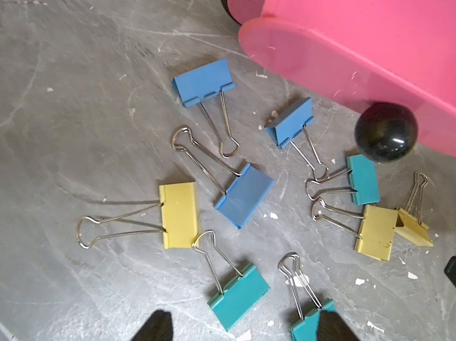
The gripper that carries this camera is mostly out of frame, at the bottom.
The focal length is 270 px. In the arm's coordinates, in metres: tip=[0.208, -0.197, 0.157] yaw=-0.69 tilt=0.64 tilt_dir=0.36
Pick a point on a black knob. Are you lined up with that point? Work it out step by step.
Black knob: at (385, 130)
Going straight down, the gripper lands at: (180, 247)
Gap right in the picture ≈ 0.080 m
Gap up in the picture ≈ 0.073 m
Picture right, in the arm's axes = (cos(yaw), sin(yaw)) = (cos(-0.69), sin(-0.69)) = (0.771, -0.637)
Picture up, in the arm's axes = (-sin(yaw), cos(yaw)) = (0.637, 0.771)
Move = gap right * picture right + gap up * picture up = 0.080 * (0.771, -0.637) + 0.073 * (0.637, 0.771) = (0.108, 0.005) m
New position = tip + move = (0.208, -0.197) + (0.108, 0.005) = (0.316, -0.192) m
Distance to move = sqrt(0.108^2 + 0.005^2) = 0.108 m
Lined up (within 0.02 m)? 0.108 >= 0.02, so no
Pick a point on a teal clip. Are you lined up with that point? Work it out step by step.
Teal clip: at (306, 332)
Going straight down, the gripper lands at: (180, 247)
Gap right in the picture ≈ 0.116 m
Gap up in the picture ≈ -0.079 m
Picture right, in the arm's axes = (cos(yaw), sin(yaw)) = (cos(-0.69), sin(-0.69)) = (0.771, -0.637)
Picture up, in the arm's axes = (-sin(yaw), cos(yaw)) = (0.637, 0.771)
Move = gap right * picture right + gap up * picture up = 0.116 * (0.771, -0.637) + (-0.079) * (0.637, 0.771) = (0.039, -0.135) m
New position = tip + move = (0.208, -0.197) + (0.039, -0.135) = (0.247, -0.332) m
Distance to move = sqrt(0.039^2 + (-0.135)^2) = 0.141 m
Lined up (within 0.02 m)? 0.141 >= 0.02, so no
